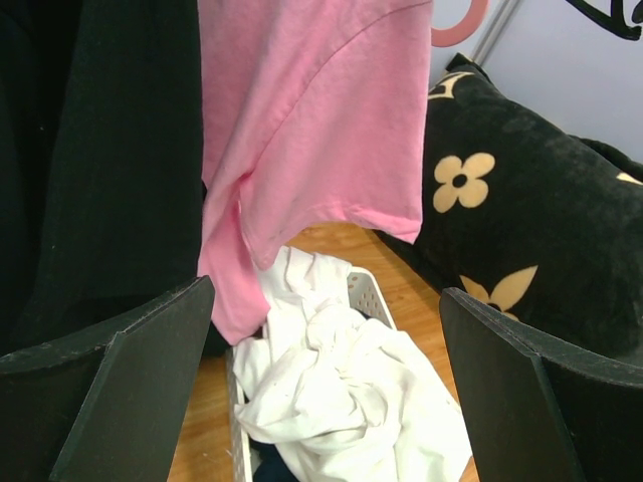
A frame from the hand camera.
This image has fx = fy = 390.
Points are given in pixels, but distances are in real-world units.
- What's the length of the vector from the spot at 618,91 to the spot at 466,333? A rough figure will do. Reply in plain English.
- Straight-line distance, the spot at 618,91 to the spot at 466,333: 79 cm.
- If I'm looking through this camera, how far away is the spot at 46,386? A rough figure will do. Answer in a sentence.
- The picture puts the spot at 46,386 at a depth of 6 cm.
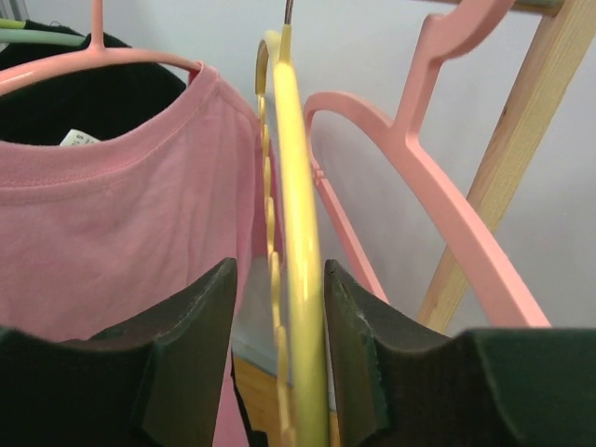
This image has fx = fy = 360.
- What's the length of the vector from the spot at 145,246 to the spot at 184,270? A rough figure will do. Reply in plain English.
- Straight-line distance, the spot at 145,246 to the spot at 184,270: 6 cm.
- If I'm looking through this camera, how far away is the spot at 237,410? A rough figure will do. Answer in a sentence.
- The picture puts the spot at 237,410 at a depth of 39 cm.
